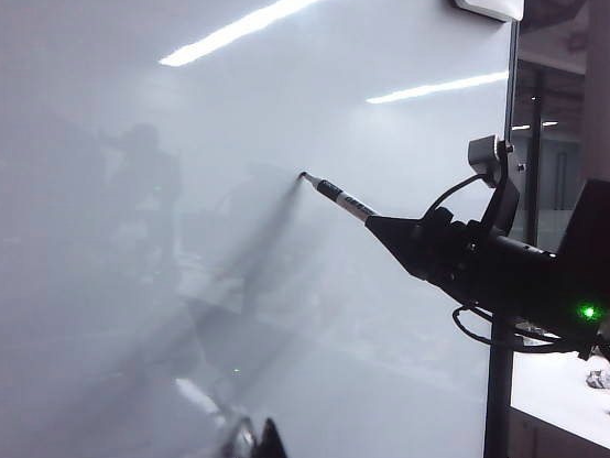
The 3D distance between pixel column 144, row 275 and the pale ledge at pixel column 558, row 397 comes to 46.4 inches.
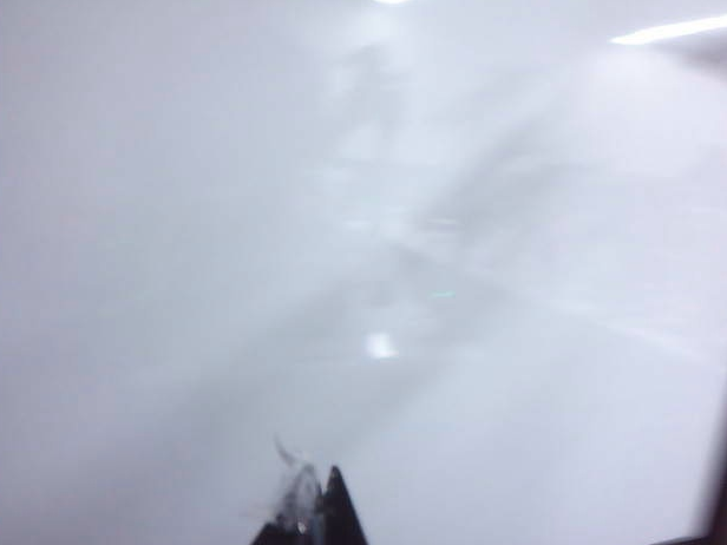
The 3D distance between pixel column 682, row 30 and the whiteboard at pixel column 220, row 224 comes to 19.3 inches.
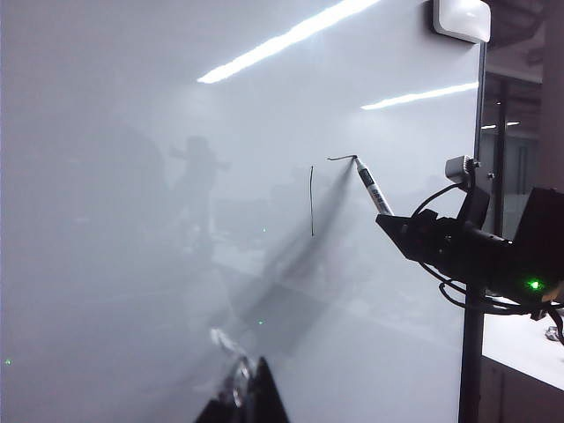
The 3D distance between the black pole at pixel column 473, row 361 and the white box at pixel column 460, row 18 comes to 23.7 inches.
